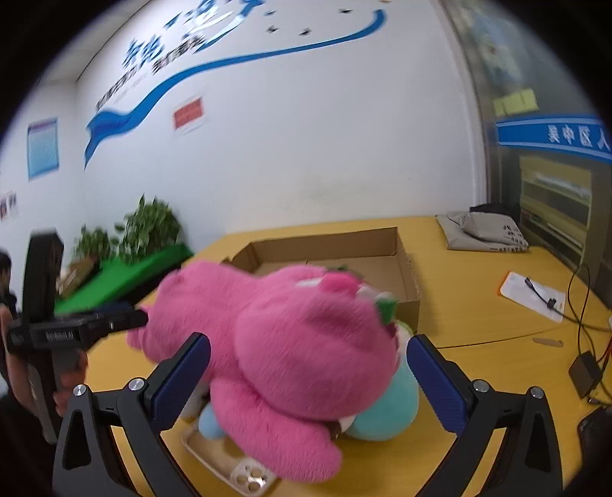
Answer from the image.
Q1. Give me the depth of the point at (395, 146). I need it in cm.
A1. The camera is 88.1cm from the point at (395, 146).

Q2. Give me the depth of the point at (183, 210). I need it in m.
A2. Somewhere near 1.288m.

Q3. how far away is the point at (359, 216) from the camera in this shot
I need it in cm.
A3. About 107.0cm.

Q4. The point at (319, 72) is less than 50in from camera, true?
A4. Yes

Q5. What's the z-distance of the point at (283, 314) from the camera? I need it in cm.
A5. Roughly 15.9cm from the viewpoint.

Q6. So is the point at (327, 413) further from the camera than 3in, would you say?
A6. Yes

